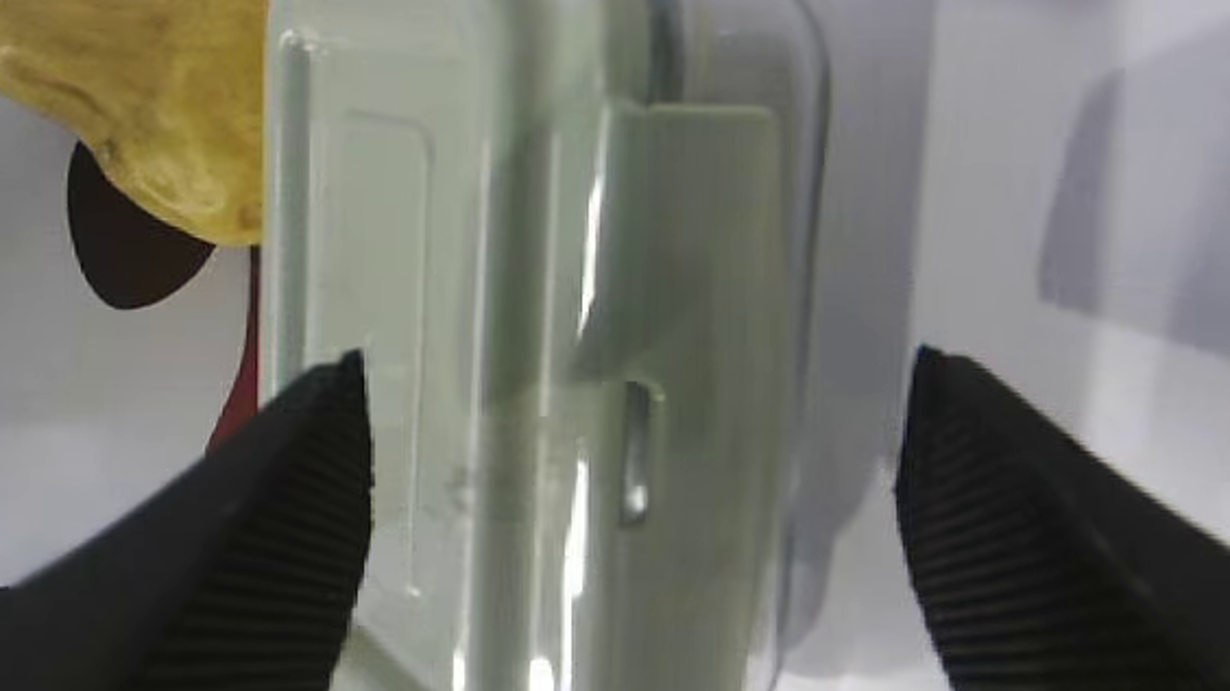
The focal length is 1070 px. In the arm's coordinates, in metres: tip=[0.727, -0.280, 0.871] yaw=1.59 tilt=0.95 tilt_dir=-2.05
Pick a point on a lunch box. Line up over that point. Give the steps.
Lunch box: pixel (550, 308)
Spot straight below the gripper: (689, 414)
Error right in the image ≈ -0.013 m
Error up in the image ≈ 0.012 m
Image right, in the arm's axes = (cos(yaw), sin(yaw)) = (cos(1.59), sin(1.59)) = (-0.019, 1.000)
Image up, in the arm's axes = (-sin(yaw), cos(yaw)) = (-1.000, -0.019)
Move = error right * image right + error up * image up = -0.013 * (-0.019, 1.000) + 0.012 * (-1.000, -0.019) = (-0.012, -0.013) m
New position = tip + move = (0.727, -0.280) + (-0.012, -0.013) = (0.715, -0.293) m
Distance to move = sqrt((-0.012)^2 + (-0.013)^2) = 0.018 m
Lined up to begin with (within 0.02 m)? 0.018 < 0.02, so yes
